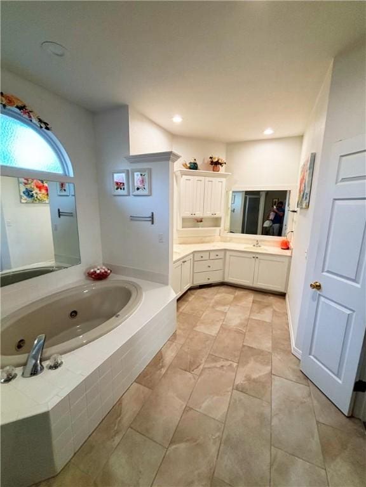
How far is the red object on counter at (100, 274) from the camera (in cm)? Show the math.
Opposite edges: (86, 274), (111, 272)
Physical size ≈ 34.0 cm
Size in pixels = √((111 - 86)² + (274 - 272)²) = 25 px
Focal length ≈ 190 px
Depth = focal length × physical size / size in pixels = 190 × 34.0 / 25 = 258.4 cm
